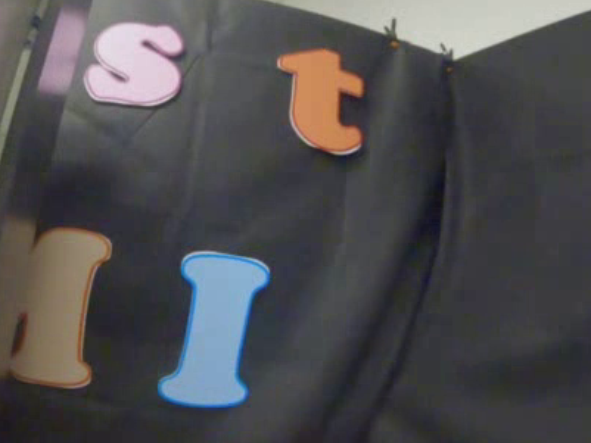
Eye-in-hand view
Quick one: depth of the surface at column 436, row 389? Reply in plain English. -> Somewhere near 85.7cm.
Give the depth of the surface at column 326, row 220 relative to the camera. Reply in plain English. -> The surface at column 326, row 220 sits about 93.9cm away.
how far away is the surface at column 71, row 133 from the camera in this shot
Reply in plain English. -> 76.4cm.
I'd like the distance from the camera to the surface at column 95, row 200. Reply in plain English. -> Somewhere near 76.0cm.
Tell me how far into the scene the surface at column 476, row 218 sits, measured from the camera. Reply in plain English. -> Around 95.7cm.
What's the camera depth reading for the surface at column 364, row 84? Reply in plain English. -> Approximately 106.0cm.
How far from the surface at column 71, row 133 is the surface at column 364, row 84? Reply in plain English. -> I get 66.3cm.
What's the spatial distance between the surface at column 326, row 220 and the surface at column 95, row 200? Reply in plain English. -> Around 44.4cm, point to point.
